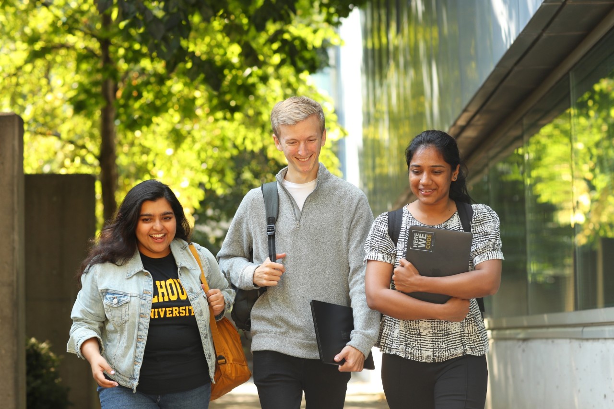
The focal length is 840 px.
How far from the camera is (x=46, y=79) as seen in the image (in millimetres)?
17625

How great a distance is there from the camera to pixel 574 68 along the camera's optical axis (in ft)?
18.5

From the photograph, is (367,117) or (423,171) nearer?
(423,171)

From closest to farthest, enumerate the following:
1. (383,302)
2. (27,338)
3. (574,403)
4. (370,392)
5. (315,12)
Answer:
(383,302), (574,403), (27,338), (370,392), (315,12)

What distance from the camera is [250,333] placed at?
4.00 meters

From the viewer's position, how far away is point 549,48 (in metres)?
5.55

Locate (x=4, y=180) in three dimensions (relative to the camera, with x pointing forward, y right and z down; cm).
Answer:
(623, -224, -18)

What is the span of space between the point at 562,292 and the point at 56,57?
12400 millimetres

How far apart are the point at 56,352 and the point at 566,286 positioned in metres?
5.87

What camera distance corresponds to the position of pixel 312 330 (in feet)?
12.5

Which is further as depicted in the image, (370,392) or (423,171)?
(370,392)

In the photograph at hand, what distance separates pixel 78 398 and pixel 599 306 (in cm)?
627

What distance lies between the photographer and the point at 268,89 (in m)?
16.9

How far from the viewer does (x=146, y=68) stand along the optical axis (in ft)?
47.6

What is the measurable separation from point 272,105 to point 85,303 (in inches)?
503

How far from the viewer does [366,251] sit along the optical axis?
12.2 feet

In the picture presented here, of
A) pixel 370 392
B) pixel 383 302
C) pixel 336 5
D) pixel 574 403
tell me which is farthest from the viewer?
pixel 370 392

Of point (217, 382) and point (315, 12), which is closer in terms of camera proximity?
point (217, 382)

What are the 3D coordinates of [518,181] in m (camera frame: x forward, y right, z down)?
(7.43, 1.86, -0.20)

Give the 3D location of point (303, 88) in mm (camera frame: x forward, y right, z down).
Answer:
(17094, -63, -2355)

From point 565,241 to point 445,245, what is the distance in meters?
2.67

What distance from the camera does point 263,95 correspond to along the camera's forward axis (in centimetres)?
1641

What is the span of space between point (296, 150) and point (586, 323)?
2.41 metres
